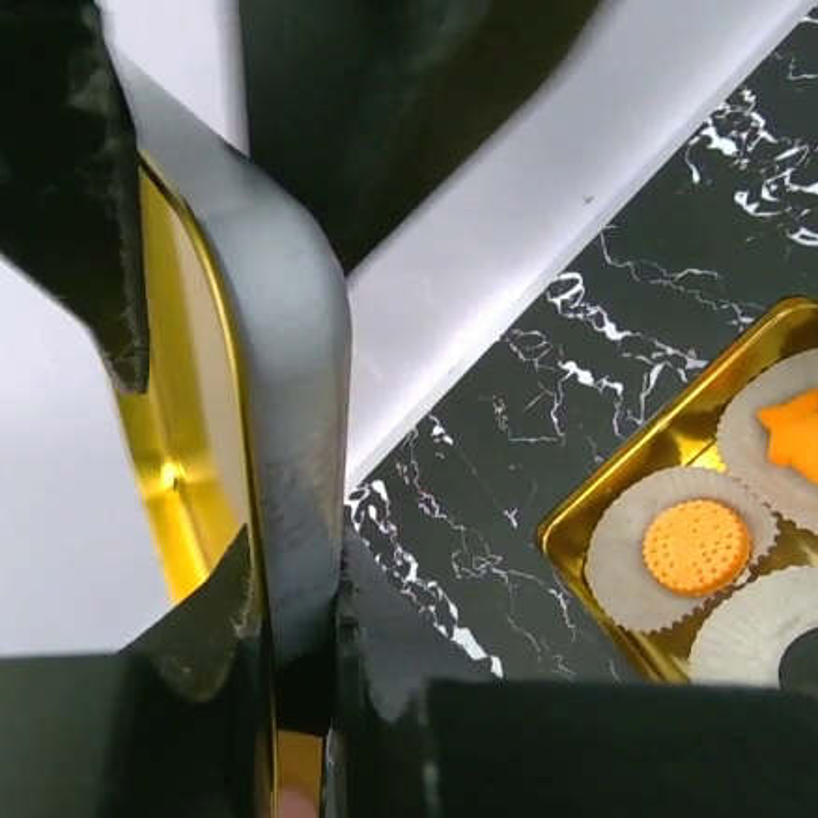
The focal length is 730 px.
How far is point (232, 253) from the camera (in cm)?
7.3
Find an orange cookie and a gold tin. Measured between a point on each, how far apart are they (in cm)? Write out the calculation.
Orange cookie: pixel (697, 542), depth ≈ 34.6 cm
Gold tin: pixel (676, 437), depth ≈ 36.3 cm
Gap in the image plane ≈ 5.0 cm
Depth gap = 36.3 - 34.6 = 1.7 cm
Straight-line distance = √(gap in the image plane² + depth gap²) = √(5.0² + 1.7²) = 5.3 cm
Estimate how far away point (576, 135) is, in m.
0.497
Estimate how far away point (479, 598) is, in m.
0.447
